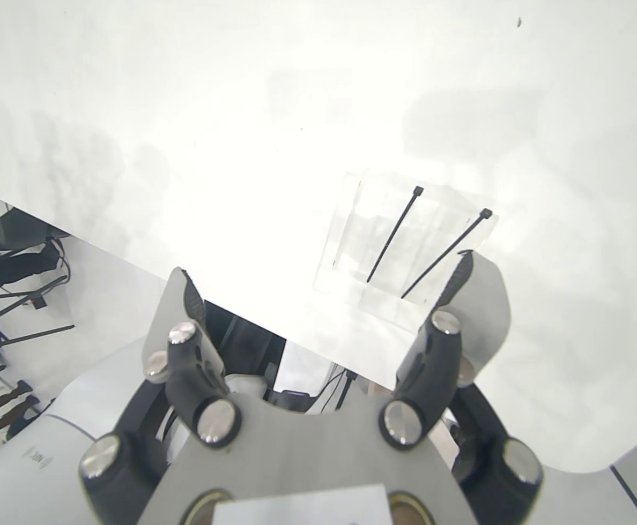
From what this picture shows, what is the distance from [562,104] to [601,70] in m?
0.021

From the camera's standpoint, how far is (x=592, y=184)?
0.136m

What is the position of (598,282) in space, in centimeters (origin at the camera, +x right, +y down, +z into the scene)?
(18.7, 1.3, 15.1)

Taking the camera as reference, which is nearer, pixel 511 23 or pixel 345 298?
pixel 511 23

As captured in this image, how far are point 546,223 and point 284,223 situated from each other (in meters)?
0.205

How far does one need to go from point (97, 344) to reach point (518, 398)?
2616 millimetres

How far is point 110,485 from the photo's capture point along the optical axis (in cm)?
6.1

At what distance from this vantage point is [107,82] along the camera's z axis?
25.9 centimetres

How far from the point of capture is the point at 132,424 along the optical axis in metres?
0.073

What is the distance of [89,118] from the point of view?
11.32 inches

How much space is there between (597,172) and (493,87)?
8.1 centimetres

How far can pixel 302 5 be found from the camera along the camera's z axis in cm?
16.6

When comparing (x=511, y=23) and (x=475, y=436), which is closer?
(x=475, y=436)

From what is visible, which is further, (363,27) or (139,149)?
(139,149)

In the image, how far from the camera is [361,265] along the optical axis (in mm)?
217

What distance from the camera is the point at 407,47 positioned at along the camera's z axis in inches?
5.90

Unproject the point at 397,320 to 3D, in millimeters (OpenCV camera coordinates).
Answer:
(73, 52, 219)
